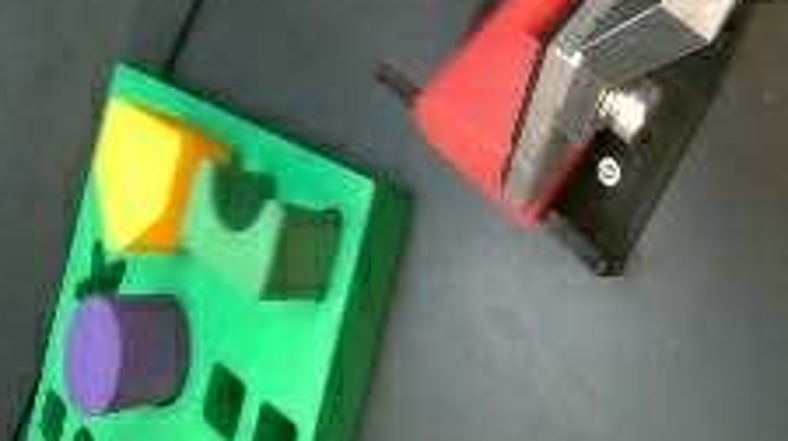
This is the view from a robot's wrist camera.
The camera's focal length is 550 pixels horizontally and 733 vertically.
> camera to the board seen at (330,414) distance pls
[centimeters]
Approx. 29.7 centimeters.
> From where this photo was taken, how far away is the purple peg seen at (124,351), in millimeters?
Approx. 294 millimeters.
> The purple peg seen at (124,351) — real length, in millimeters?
Approx. 65 millimeters.
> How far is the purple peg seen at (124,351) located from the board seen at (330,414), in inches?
Approx. 4.5 inches.
